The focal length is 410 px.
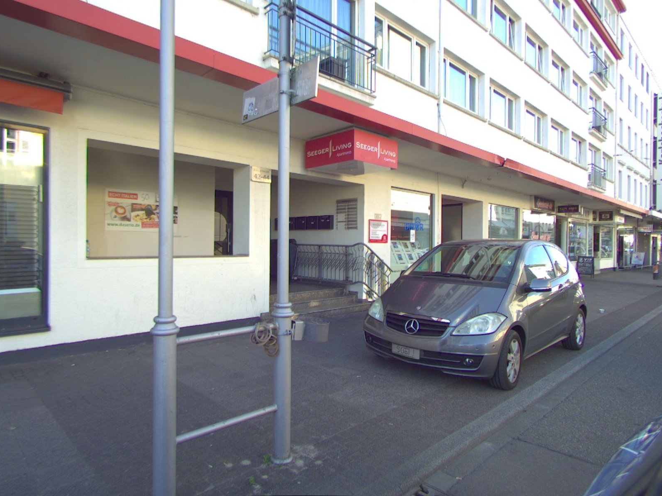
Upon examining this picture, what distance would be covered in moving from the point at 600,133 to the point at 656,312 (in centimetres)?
1672

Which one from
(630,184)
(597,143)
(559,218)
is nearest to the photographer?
(559,218)

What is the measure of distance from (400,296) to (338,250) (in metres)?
4.68

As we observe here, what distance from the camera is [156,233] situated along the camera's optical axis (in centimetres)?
773

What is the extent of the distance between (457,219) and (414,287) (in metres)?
13.1

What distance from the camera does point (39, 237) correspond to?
16.0 feet

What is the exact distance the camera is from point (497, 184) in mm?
14022

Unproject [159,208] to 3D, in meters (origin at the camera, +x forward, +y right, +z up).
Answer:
(7.78, -3.35, 0.73)

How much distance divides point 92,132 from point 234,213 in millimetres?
2605

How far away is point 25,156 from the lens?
4.73 m

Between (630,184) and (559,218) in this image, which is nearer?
(559,218)

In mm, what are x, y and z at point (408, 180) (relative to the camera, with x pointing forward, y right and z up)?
(10295, 1908, 1625)

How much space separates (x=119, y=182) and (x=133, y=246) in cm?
116

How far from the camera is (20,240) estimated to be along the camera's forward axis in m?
4.72

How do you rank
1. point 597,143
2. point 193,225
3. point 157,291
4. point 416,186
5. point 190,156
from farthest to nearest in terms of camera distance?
1. point 597,143
2. point 416,186
3. point 193,225
4. point 190,156
5. point 157,291

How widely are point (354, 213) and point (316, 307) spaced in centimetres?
242

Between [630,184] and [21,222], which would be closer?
[21,222]

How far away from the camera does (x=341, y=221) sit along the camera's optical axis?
960cm

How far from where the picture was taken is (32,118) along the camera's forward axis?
4.64 meters

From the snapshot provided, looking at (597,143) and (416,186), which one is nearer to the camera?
(416,186)

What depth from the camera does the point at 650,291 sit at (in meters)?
14.4

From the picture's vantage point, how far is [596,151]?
933 inches

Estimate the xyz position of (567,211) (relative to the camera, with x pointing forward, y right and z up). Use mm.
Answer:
(19419, 10707, 1626)
